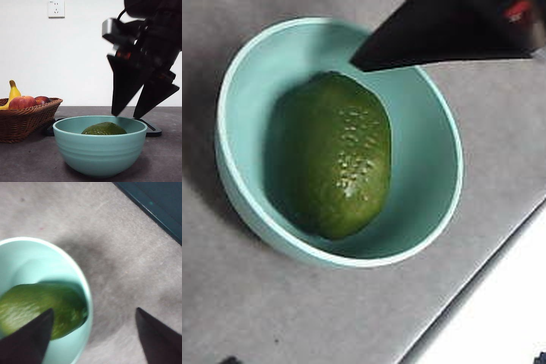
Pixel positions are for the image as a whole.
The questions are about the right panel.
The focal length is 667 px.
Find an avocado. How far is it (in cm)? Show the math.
Pixel: (333, 152)
Opposite edges: (335, 74), (335, 239)
Size in the image = 239 - 74 = 165 px
Actual size ~ 8.0 cm
Depth = focal length * actual size / size in the image = 667 * 8.0 / 165 = 32.3 cm
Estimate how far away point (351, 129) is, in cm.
30.8
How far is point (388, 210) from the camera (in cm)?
33.9
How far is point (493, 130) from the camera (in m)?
0.422
